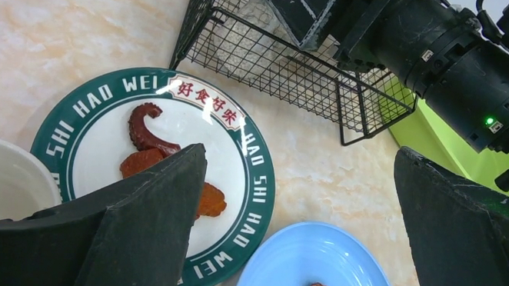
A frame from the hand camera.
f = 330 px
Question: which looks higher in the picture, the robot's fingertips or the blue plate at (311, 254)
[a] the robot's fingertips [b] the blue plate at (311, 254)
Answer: [a]

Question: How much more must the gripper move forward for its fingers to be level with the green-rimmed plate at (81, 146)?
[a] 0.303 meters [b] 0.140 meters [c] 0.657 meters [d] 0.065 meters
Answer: [d]

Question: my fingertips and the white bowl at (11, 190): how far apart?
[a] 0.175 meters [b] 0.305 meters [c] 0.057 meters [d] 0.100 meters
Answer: [a]

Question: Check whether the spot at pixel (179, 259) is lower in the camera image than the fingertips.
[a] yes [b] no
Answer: [a]

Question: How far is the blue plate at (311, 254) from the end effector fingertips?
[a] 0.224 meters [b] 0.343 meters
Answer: [a]

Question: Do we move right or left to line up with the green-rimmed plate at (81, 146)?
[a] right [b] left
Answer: [b]

